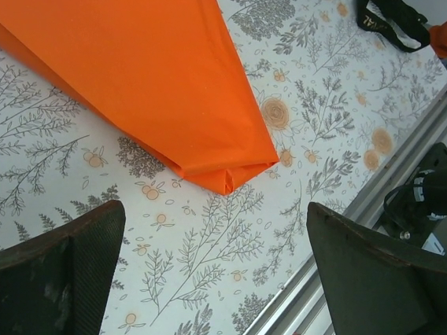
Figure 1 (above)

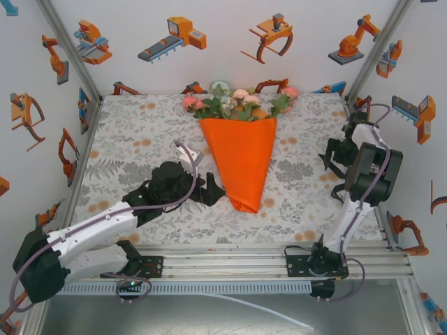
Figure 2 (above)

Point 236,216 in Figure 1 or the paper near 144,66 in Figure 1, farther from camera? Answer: point 236,216 in Figure 1
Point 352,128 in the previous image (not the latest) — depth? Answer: 42.6 centimeters
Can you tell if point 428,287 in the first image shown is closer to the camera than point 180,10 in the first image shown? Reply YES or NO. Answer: YES
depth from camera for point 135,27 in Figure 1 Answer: 28.1 centimeters
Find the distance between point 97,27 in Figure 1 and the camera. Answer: 26.4 centimeters
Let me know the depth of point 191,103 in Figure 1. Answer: 28.9 centimeters
